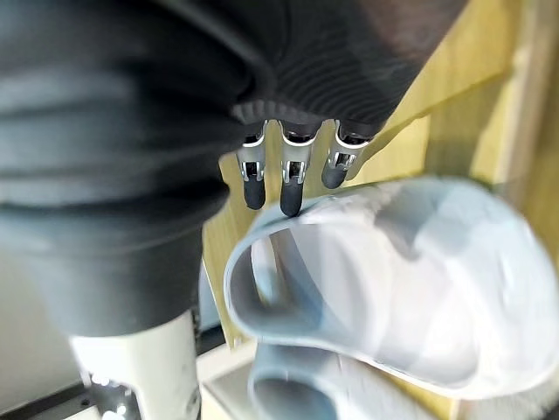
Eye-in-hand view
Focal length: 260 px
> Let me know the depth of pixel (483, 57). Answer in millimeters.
172 millimeters
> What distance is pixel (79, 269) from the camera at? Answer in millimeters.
47 millimeters
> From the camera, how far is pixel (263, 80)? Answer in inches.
2 inches
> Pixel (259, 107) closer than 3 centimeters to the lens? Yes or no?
No
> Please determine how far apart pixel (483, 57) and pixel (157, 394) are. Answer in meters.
0.25 meters
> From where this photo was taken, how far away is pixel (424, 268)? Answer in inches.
6 inches
